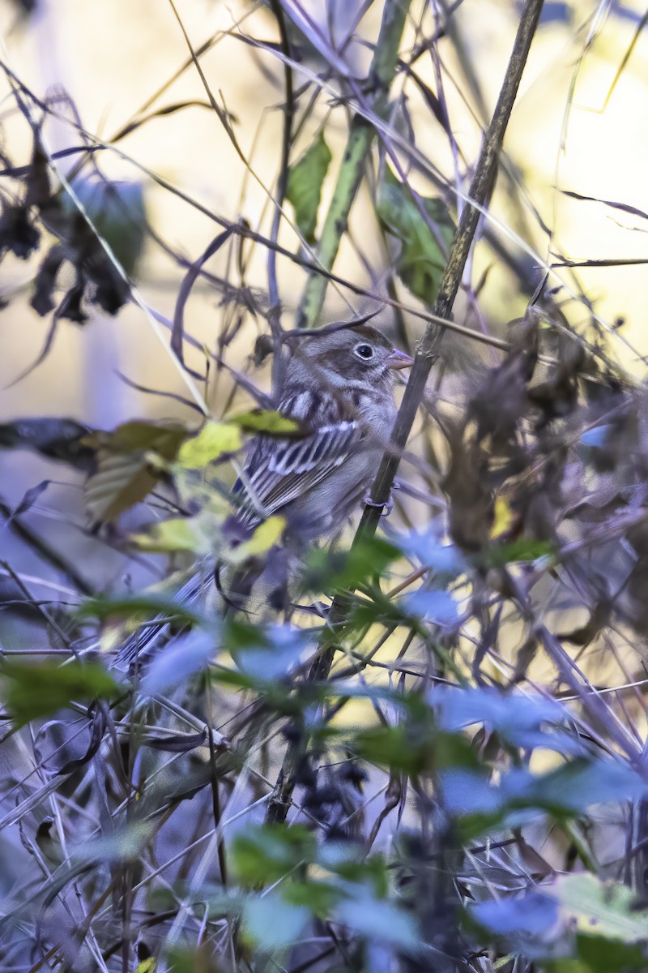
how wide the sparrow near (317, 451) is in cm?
approx. 4.4 centimetres
